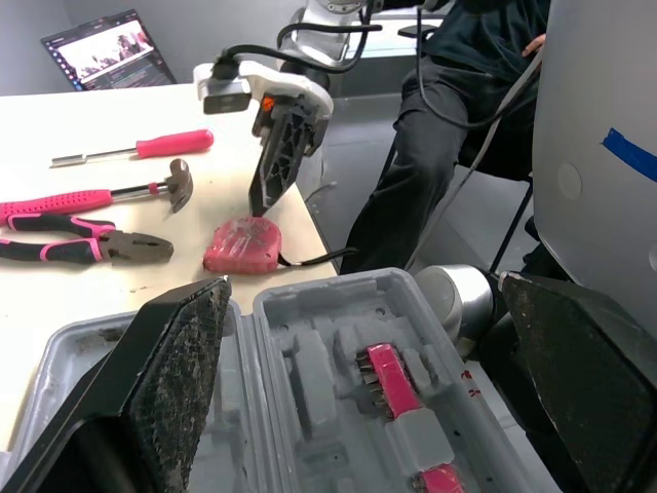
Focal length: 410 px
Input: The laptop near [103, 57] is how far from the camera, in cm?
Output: 83.4 cm
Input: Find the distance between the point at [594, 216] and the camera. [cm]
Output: 22.0 cm
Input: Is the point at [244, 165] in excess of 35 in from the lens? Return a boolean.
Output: False
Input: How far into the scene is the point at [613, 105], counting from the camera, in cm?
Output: 19.1 cm
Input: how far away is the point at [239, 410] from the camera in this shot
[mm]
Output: 222 mm
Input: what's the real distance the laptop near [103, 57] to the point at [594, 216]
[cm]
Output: 95.3 cm
